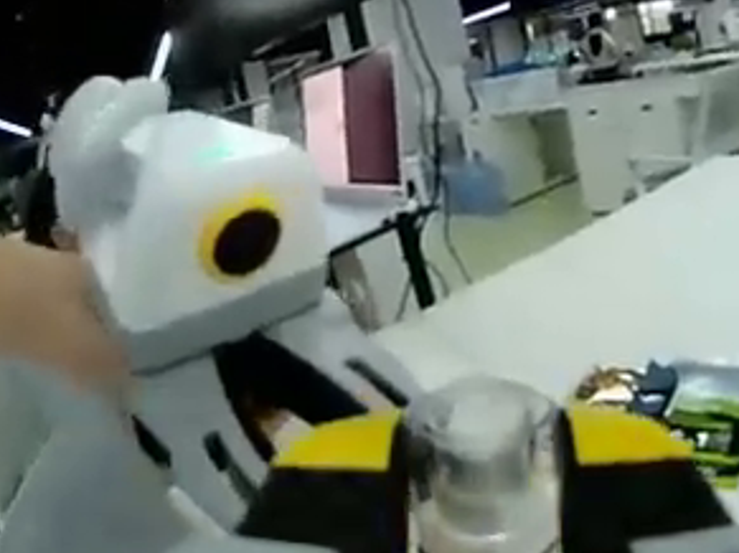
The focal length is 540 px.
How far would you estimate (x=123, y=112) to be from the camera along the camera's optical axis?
5.52 inches

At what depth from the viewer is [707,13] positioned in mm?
4178

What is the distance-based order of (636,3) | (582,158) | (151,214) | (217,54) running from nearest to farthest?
(151,214), (217,54), (582,158), (636,3)

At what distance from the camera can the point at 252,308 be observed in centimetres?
16.4

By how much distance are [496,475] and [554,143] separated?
4036 millimetres

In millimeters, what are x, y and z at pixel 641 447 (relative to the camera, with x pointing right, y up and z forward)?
(50, -36, 90)

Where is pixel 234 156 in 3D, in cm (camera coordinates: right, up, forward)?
(-3.7, 3.1, 13.9)

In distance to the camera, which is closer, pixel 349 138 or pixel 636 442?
pixel 636 442

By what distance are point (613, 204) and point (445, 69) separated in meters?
2.022

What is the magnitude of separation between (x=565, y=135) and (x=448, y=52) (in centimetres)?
160.4

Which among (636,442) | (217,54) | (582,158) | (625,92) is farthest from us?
(582,158)

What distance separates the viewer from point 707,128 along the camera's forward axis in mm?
1604

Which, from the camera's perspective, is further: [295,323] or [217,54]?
[217,54]

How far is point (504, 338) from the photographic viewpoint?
23.68 inches

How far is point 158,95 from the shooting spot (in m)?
0.158

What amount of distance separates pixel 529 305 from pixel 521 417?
0.578 m

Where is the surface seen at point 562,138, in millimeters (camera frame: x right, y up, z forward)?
(1430, 1022, 3684)

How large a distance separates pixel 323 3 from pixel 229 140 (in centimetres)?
60.0

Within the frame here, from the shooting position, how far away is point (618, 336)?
51.6 cm

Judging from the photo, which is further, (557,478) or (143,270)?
(143,270)

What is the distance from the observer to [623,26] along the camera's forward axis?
14.389 feet

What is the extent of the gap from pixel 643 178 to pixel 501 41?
11.828ft

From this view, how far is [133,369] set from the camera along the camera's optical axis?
0.502 ft
